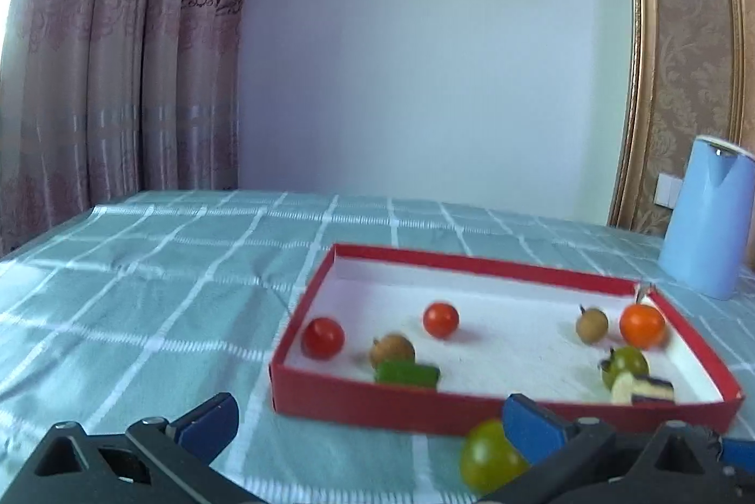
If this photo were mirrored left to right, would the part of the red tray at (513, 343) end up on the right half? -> no
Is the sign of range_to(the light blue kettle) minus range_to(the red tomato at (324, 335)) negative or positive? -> positive
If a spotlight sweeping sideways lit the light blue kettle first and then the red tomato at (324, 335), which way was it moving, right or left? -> left
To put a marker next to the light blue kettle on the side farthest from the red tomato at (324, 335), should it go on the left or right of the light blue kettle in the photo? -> right
